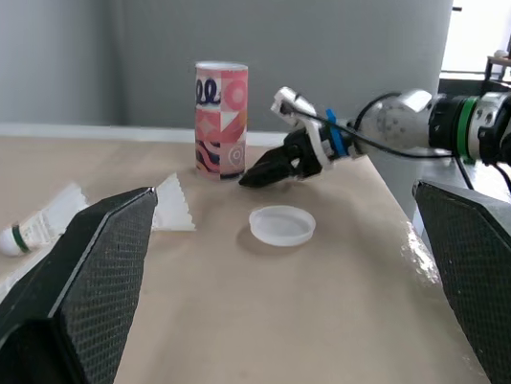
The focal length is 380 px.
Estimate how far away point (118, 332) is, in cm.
7.4
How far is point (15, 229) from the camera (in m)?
0.32
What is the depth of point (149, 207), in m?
0.10
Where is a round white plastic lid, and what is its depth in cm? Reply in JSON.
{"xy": [280, 226], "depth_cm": 38.8}
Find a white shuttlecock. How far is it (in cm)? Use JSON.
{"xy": [170, 216], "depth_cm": 36.8}
